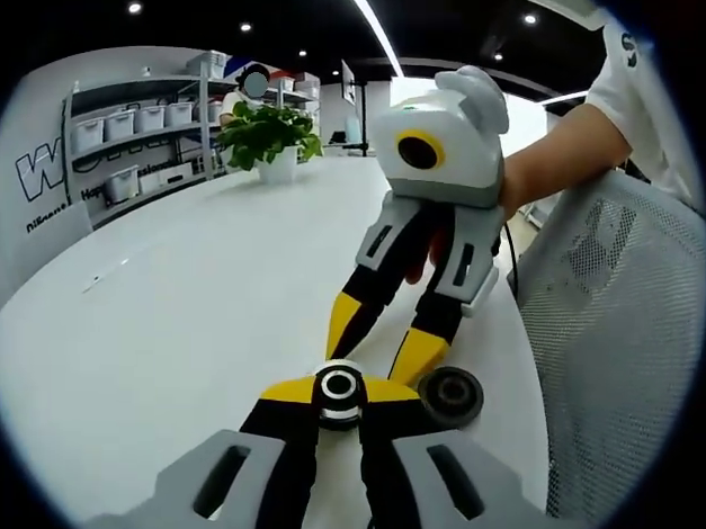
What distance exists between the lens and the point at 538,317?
0.184 m

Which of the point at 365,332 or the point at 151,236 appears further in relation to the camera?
the point at 151,236

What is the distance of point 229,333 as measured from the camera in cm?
17.3

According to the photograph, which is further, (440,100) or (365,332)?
(365,332)

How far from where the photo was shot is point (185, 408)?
0.354 feet

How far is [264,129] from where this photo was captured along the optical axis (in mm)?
622

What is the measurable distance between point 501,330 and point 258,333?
0.685 ft

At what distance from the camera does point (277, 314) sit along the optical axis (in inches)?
7.79

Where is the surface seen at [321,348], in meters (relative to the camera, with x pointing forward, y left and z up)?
(0.168, 0.023, -0.062)

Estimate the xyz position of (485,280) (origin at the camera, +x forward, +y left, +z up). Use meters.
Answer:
(0.112, -0.070, -0.008)

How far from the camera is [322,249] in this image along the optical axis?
310mm

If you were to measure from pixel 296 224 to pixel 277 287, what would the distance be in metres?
0.183

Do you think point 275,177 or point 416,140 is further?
point 275,177

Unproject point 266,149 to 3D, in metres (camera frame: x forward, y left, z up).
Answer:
(0.661, 0.274, 0.369)

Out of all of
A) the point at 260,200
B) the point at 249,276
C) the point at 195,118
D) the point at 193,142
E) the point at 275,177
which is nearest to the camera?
the point at 249,276

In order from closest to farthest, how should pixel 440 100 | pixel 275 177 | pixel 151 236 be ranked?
pixel 440 100
pixel 151 236
pixel 275 177

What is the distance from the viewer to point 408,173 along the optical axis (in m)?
0.134

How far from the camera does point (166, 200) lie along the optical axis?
28.47 inches

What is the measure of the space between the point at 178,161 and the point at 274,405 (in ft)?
9.990

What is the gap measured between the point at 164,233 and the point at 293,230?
0.996ft

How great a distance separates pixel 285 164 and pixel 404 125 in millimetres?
719

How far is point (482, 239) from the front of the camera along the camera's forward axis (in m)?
0.121

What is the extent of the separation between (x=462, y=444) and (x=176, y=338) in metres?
0.219
